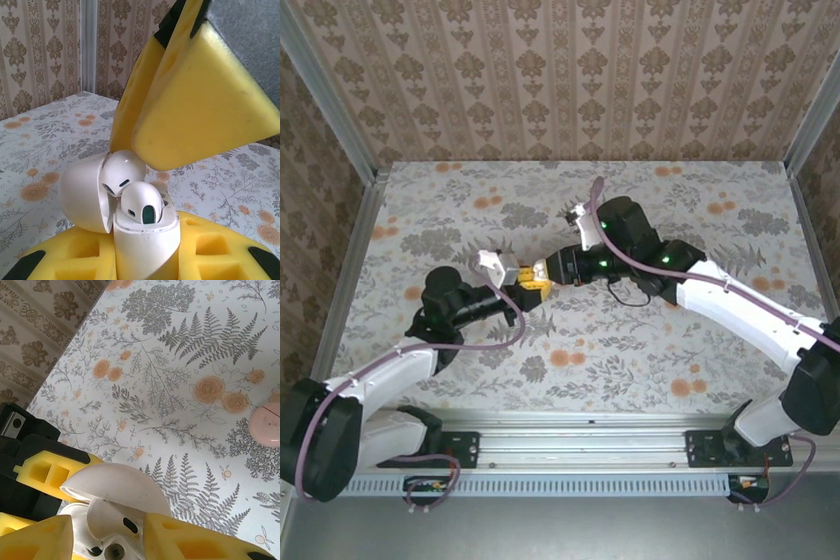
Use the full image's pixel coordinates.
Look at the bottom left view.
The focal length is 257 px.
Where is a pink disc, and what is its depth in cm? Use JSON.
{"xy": [275, 423], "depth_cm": 26.7}
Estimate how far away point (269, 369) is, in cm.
30.8
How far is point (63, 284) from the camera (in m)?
0.600
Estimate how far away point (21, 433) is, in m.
0.164
